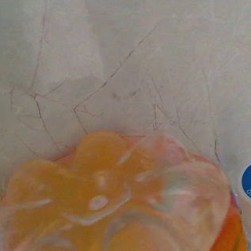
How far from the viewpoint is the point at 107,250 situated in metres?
0.069

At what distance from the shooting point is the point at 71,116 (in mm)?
99

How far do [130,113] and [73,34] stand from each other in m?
0.034

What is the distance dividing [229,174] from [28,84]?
0.319 ft

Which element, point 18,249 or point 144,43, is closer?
point 18,249

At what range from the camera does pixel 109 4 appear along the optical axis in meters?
0.093

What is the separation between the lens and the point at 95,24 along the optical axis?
94 mm

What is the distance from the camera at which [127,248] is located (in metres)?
0.070

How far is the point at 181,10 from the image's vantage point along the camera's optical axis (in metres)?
0.105

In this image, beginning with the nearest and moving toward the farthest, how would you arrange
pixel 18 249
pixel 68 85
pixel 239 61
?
pixel 18 249 → pixel 68 85 → pixel 239 61

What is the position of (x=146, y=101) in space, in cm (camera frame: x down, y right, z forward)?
(-0.9, 0.7, 11.0)

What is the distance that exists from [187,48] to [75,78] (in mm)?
43

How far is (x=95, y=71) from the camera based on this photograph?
98 millimetres

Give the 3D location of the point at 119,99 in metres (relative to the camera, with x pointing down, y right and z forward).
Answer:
(-0.009, -0.002, 0.105)

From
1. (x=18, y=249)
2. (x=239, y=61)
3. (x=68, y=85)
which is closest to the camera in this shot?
(x=18, y=249)

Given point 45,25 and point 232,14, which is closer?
point 45,25

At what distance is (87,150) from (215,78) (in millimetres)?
59

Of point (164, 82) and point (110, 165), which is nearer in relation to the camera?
point (110, 165)

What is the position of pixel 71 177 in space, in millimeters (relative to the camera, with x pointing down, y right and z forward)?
(14, -15, 86)

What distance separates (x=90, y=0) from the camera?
0.297 ft

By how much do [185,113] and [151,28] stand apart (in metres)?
0.036

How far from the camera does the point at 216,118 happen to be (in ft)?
0.415
